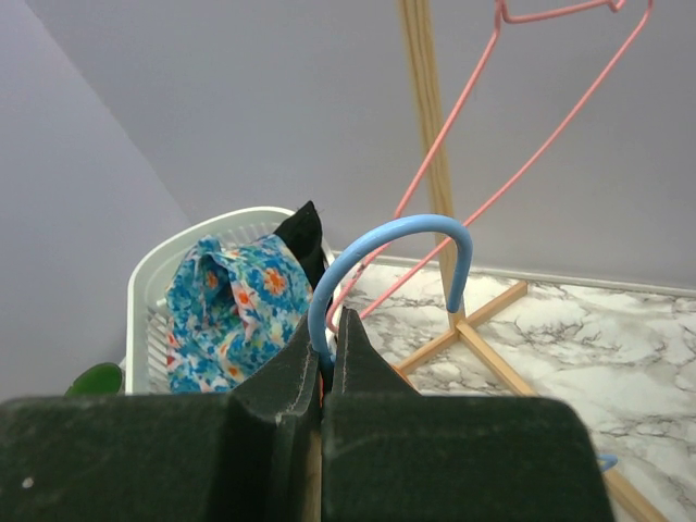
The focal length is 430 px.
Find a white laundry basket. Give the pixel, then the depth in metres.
148,285, 0.758 m
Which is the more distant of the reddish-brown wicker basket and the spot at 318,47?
I don't see any reddish-brown wicker basket in this image.
